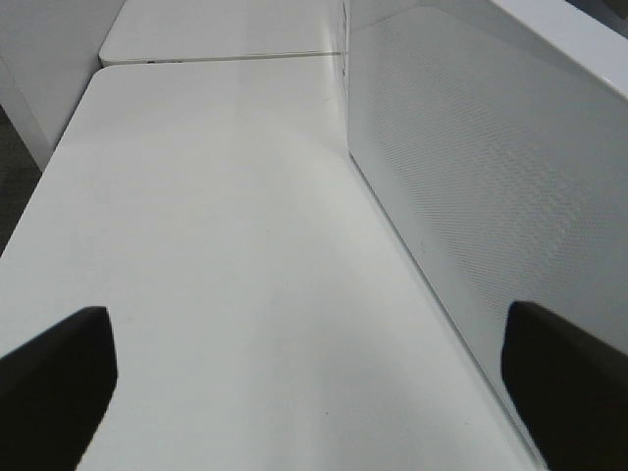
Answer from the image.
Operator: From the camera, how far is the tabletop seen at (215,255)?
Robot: 45.8 cm.
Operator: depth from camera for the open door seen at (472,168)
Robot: 30.2 cm.
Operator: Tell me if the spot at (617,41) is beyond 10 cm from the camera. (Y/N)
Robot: Y.
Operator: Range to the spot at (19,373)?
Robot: 8.5 cm.
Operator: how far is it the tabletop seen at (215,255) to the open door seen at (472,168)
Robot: 25.6 cm.
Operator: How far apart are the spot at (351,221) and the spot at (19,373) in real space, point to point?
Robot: 40.5 cm.
